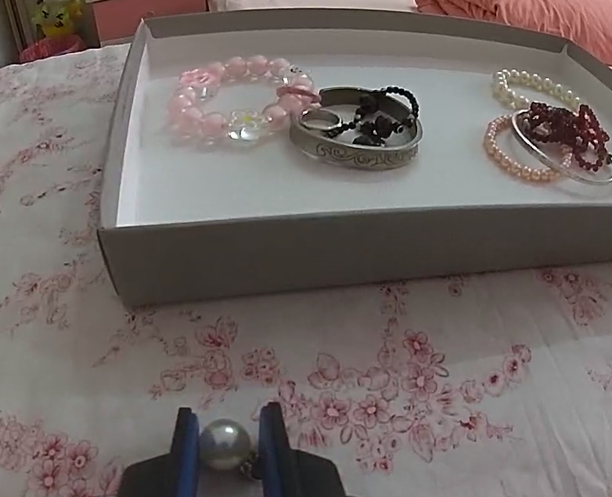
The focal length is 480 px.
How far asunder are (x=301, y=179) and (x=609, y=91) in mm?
265

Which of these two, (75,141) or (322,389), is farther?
(75,141)

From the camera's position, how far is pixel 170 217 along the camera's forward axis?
181 mm

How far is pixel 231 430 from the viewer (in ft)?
0.374

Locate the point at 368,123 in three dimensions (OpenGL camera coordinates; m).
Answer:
(0.031, 0.060, -0.225)

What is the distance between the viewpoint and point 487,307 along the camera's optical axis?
0.162 metres

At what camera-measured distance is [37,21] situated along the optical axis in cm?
163.4

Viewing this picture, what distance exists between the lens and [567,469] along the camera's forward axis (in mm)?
119

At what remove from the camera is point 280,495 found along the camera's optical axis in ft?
0.252

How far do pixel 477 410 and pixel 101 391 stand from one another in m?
0.112

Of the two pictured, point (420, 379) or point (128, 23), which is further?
point (128, 23)

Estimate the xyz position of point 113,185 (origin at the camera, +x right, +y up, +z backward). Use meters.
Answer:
(-0.062, 0.022, -0.147)

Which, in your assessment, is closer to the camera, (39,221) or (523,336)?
(523,336)

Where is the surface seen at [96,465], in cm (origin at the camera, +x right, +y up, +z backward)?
(-5.5, -5.8, -11.1)

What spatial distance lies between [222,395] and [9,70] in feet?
1.070

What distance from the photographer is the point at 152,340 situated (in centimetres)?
14.2

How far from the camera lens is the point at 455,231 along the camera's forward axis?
0.490 feet

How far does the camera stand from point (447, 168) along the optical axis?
0.717ft

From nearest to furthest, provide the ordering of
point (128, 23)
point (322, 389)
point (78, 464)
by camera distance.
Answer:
point (78, 464) < point (322, 389) < point (128, 23)

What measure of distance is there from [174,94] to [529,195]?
0.602ft

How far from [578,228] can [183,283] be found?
143 mm

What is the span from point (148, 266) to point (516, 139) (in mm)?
199

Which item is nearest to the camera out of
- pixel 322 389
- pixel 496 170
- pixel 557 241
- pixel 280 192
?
pixel 322 389
